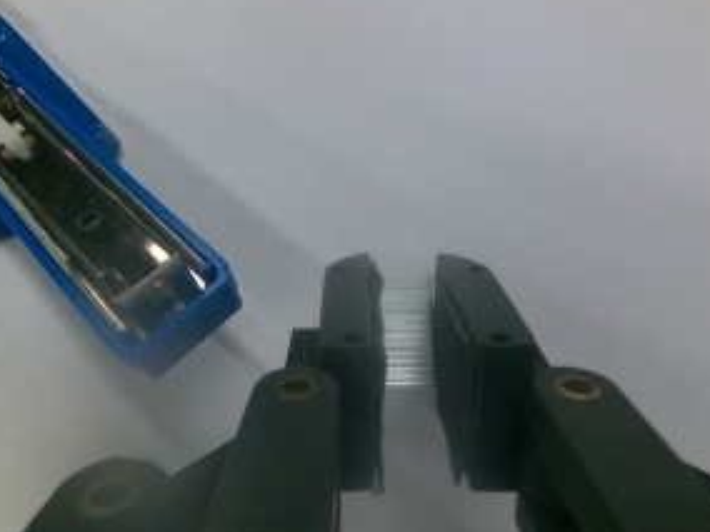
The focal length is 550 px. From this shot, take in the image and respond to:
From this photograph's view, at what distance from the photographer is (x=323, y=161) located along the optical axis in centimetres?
16.0

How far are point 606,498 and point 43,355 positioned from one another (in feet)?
0.422

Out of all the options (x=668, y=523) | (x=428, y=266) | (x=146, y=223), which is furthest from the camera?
(x=428, y=266)

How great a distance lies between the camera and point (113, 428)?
0.121 m

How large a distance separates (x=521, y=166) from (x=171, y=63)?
12.5 cm

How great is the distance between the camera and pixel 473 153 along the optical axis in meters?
0.158

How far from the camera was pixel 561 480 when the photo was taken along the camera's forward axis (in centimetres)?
5.9

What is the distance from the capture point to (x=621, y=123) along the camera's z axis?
16.1 cm

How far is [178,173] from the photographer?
6.35 inches

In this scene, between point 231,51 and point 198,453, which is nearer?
point 198,453

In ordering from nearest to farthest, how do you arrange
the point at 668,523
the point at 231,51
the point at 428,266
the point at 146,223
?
1. the point at 668,523
2. the point at 146,223
3. the point at 428,266
4. the point at 231,51

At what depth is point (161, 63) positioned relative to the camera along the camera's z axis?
190 millimetres

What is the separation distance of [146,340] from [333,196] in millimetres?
73

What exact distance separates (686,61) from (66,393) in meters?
0.204

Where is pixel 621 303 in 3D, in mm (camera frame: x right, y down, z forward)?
(64, 9, 130)

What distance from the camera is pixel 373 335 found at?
0.075 metres

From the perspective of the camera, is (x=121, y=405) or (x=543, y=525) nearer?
(x=543, y=525)

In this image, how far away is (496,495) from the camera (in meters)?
0.109

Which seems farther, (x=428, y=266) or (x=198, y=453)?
(x=428, y=266)

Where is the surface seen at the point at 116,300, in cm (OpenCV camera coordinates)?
(-4.2, 0.6, 9.6)

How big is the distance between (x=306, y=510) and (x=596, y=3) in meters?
0.204

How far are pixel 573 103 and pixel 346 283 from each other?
0.376 feet

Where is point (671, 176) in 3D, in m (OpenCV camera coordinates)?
(0.087, -0.025, 0.149)
